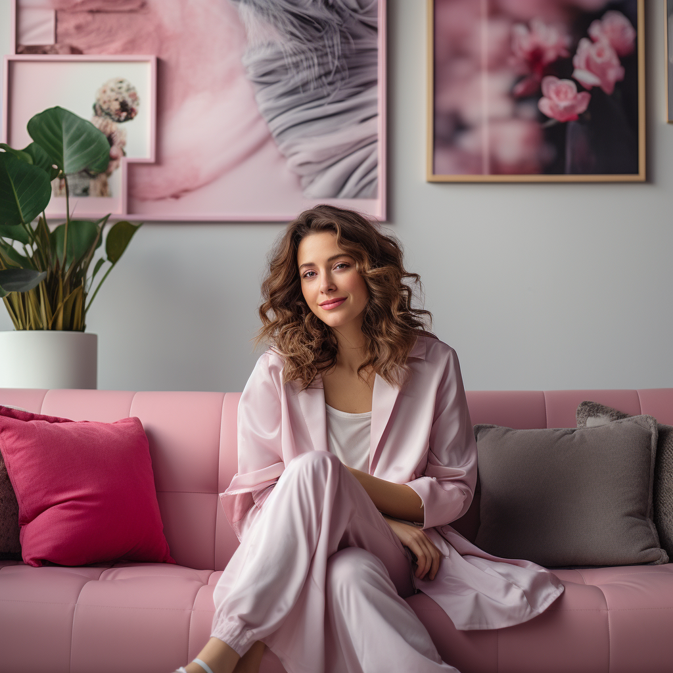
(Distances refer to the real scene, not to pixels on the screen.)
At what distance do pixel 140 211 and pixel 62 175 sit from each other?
1.03 ft

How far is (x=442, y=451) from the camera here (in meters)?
1.59

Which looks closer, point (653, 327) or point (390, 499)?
point (390, 499)

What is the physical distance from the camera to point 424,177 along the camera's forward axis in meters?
2.44

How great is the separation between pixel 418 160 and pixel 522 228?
0.45 metres

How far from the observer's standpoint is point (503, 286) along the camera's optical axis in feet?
8.01

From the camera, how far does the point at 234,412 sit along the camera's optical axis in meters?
1.92

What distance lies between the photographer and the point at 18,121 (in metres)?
2.44

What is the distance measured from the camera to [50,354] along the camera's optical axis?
210 centimetres

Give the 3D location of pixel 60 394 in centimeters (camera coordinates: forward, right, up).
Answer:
(196, -80, -17)

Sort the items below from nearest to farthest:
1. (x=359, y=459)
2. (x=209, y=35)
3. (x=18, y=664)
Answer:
1. (x=18, y=664)
2. (x=359, y=459)
3. (x=209, y=35)

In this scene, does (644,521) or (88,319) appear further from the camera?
(88,319)

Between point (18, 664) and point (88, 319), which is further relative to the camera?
point (88, 319)

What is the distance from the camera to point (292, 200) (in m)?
2.42

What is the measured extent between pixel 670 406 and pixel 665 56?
4.32ft

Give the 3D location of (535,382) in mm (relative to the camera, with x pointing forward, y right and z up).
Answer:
(2434, 724, -166)

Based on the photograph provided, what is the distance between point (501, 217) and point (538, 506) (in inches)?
44.4

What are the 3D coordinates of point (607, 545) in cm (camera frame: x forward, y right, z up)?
(165, 67, -51)

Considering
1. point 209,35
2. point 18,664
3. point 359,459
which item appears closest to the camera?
point 18,664

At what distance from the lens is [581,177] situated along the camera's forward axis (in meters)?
2.40

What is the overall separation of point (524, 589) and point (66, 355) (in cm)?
151

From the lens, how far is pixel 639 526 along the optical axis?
65.6 inches

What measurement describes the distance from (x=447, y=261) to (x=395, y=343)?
34.6 inches
